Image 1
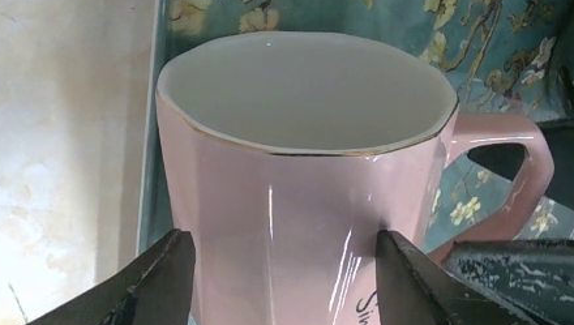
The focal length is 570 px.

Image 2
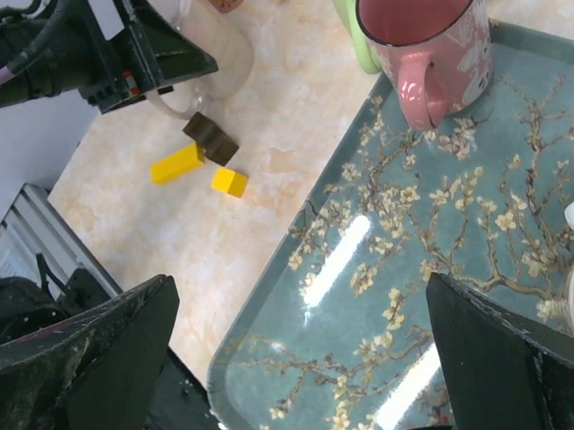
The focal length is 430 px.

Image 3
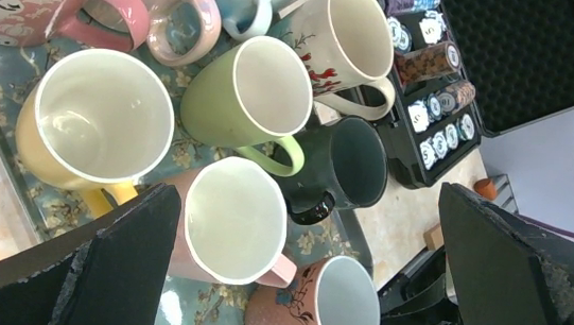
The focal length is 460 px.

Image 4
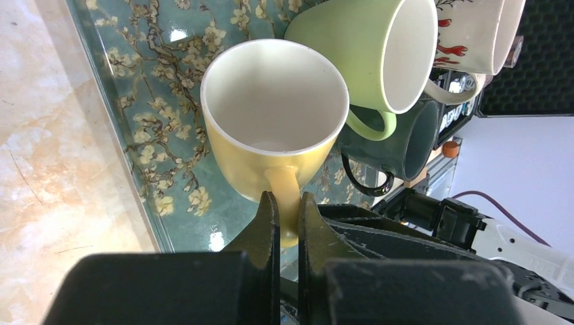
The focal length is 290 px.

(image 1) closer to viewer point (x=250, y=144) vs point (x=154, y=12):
point (x=250, y=144)
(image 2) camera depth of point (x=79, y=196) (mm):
620
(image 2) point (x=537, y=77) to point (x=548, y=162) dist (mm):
77
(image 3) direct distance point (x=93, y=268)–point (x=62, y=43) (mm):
321
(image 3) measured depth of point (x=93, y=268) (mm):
93
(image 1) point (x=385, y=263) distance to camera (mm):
132
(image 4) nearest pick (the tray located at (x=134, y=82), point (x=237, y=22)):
tray located at (x=134, y=82)
